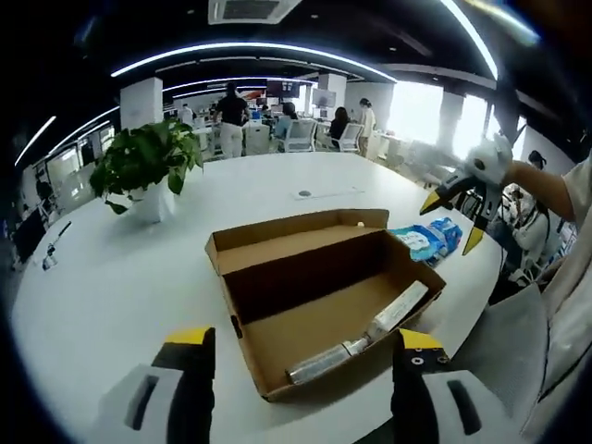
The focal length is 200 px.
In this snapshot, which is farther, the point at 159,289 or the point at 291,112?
the point at 291,112

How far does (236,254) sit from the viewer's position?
1.038ft

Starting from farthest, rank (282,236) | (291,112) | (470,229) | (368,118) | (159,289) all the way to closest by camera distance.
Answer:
(368,118) > (291,112) > (470,229) > (282,236) > (159,289)

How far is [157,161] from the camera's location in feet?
1.128

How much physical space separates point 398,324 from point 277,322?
0.175 metres

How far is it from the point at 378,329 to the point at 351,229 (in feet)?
0.700

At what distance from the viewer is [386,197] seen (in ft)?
2.262

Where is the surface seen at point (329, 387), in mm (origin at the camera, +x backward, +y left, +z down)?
(-203, -32, 191)

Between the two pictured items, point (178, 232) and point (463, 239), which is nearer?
point (178, 232)

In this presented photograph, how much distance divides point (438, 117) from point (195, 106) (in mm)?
6736

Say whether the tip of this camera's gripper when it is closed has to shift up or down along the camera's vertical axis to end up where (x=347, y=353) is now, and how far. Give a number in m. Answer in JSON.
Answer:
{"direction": "down", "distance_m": 0.092}

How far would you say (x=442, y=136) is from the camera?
3.079m

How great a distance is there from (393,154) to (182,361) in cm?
480.1

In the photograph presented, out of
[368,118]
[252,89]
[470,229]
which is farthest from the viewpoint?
[252,89]

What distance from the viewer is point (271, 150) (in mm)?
2849

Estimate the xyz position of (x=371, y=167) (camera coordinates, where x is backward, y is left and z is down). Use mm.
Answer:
(-1008, -375, -418)

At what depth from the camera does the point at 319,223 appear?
45.7 cm

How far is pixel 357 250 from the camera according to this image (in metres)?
0.330

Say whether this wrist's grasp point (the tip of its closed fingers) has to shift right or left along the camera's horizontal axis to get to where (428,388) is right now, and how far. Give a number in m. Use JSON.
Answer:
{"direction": "right", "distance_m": 0.051}

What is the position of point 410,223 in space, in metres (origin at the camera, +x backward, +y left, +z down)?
(-0.554, -0.332, -0.058)

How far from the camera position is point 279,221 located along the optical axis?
0.410 meters

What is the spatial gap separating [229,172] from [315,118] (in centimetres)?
312.1

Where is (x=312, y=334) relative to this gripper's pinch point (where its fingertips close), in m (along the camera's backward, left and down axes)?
(-0.139, -0.013, 0.085)

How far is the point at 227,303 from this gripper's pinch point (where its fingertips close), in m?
0.113

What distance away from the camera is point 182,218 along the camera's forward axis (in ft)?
1.558

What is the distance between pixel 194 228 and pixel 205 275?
17.7 cm

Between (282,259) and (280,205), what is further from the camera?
(280,205)
